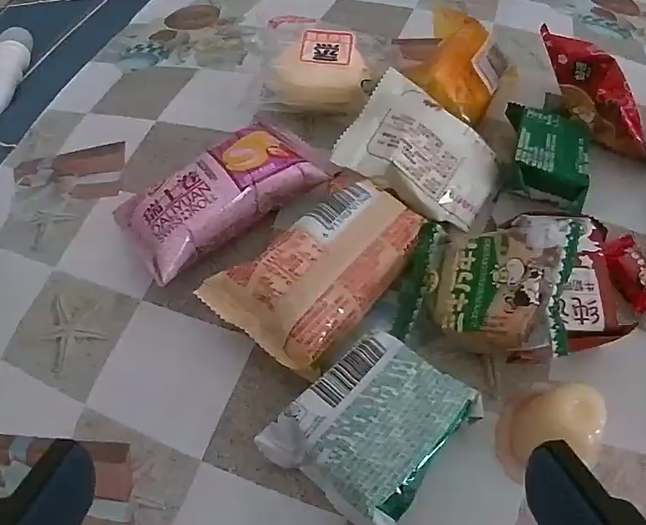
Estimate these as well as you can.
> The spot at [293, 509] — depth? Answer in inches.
7.4 in
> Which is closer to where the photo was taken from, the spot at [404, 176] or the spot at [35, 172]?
The spot at [404, 176]
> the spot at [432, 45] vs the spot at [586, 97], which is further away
The spot at [432, 45]
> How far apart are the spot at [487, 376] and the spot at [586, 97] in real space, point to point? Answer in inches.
7.1 in
